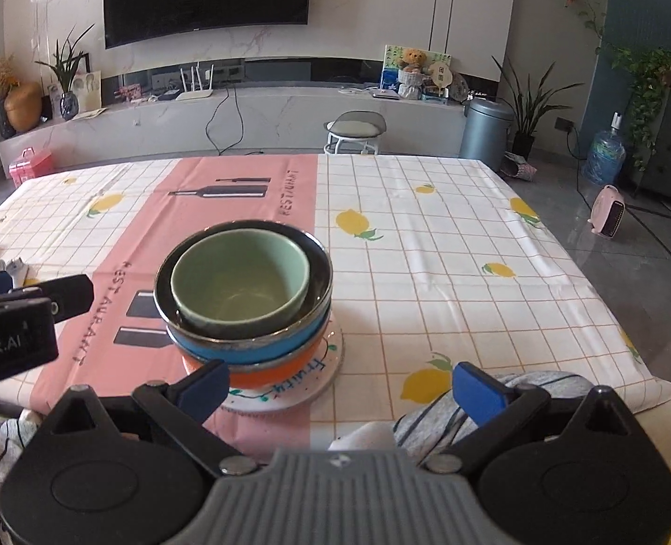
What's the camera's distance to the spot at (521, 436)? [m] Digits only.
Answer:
0.067
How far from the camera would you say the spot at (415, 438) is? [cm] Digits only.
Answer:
19.4
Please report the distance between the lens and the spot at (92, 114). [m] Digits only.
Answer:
1.564
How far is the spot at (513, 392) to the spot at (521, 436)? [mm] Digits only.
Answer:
26
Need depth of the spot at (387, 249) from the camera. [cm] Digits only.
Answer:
46.1
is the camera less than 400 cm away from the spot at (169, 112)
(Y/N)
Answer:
Y.
